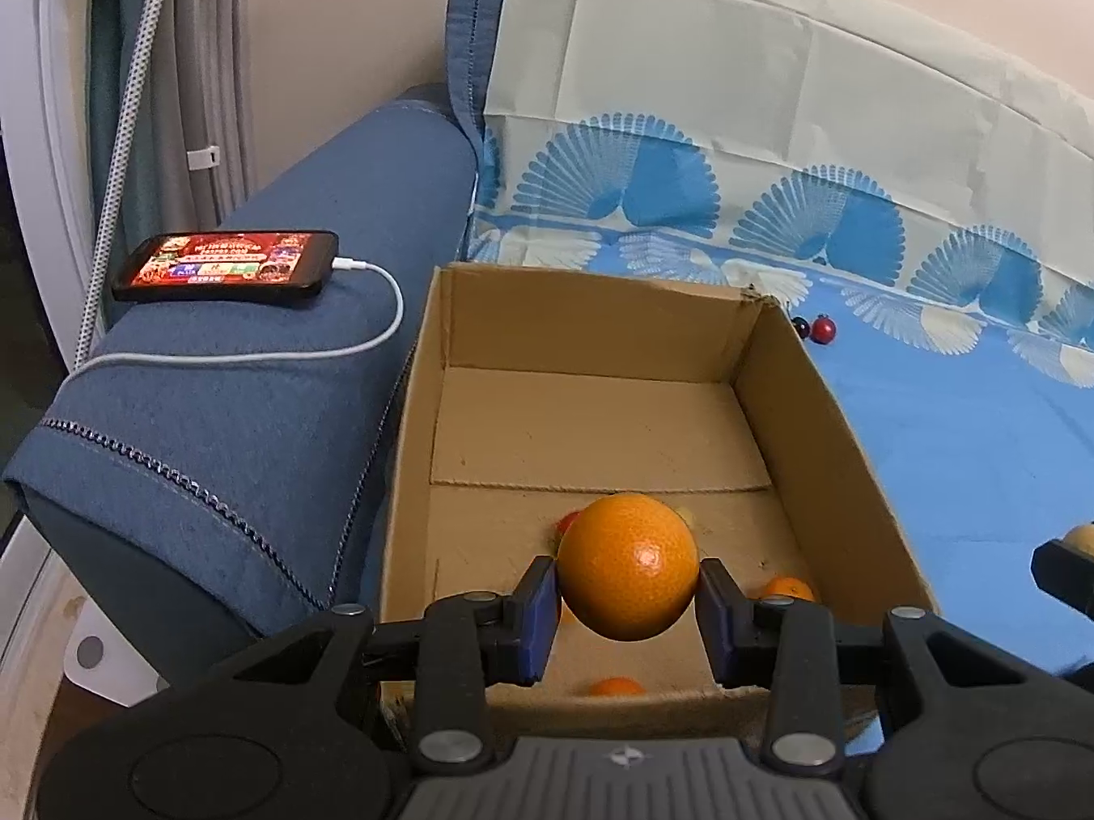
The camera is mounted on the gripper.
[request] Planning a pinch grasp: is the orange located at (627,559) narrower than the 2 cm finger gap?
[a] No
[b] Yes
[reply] [a]
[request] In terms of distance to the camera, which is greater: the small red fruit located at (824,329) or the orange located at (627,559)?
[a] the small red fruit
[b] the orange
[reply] [a]
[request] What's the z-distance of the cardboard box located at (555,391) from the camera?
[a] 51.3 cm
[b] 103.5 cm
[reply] [a]
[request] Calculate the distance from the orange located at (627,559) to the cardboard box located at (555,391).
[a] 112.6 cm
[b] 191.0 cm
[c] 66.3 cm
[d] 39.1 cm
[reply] [d]
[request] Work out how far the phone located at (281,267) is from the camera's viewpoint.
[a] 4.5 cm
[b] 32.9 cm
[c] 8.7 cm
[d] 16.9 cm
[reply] [b]
